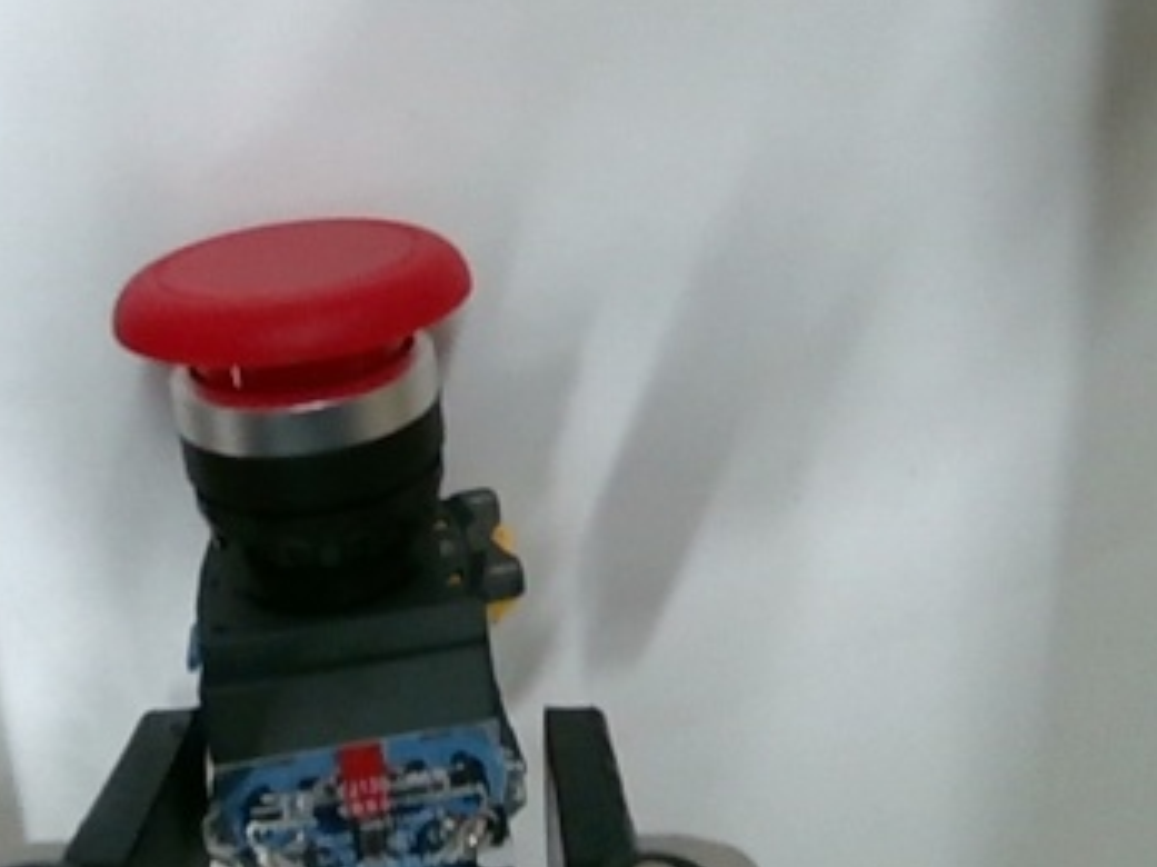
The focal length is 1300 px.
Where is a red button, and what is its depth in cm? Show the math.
Pixel: (275, 308)
Opposite edges: (118, 305), (458, 305)
Apparent span = 458 − 118 = 340 px
Physical span ≈ 3.8 cm
Distance = focal length × physical span / apparent span = 1300 × 3.8 / 340 = 14.5 cm
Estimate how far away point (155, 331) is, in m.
0.14
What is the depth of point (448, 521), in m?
0.15
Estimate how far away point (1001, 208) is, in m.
0.17
